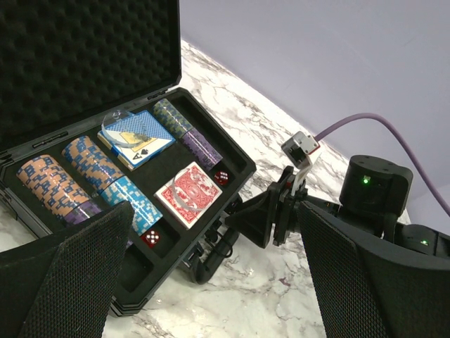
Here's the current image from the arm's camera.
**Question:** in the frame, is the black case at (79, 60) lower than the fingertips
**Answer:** No.

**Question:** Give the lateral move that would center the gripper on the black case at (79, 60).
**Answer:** Left by 18.0 cm.

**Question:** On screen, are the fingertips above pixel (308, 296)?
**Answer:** Yes.

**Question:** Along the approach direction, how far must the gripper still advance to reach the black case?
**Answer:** 24.9 cm.

